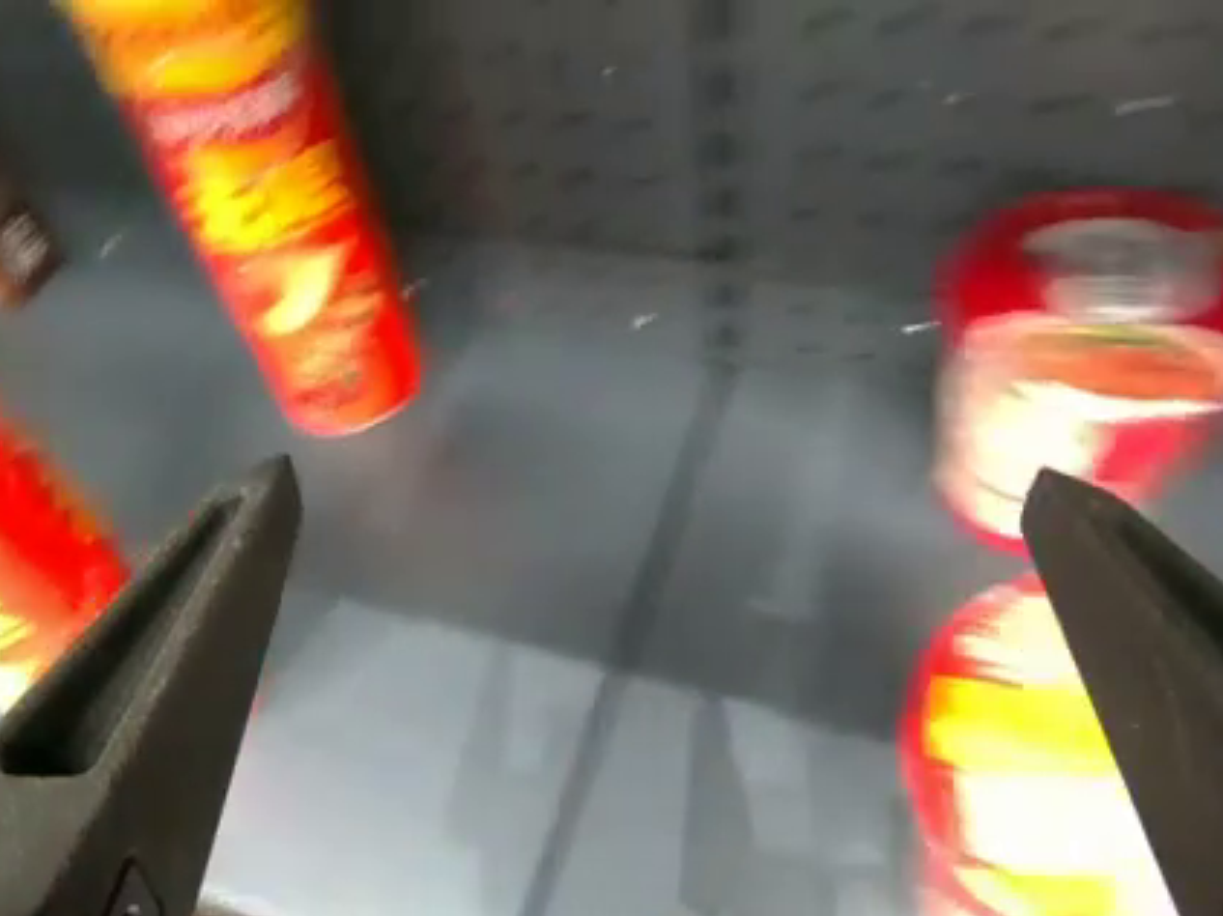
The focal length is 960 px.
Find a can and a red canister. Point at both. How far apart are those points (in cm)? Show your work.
Can: at (210, 62), depth ≈ 31.2 cm
Red canister: at (1123, 314), depth ≈ 33.7 cm
Difference across the image ≈ 32.1 cm
Depth difference = 33.7 - 31.2 = 2.5 cm
Straight-line distance = √(difference across the image² + depth difference²) = √(32.1² + 2.5²) = 32.2 cm
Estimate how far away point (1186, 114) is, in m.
0.319
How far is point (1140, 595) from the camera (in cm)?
9.6
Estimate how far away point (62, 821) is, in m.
0.070
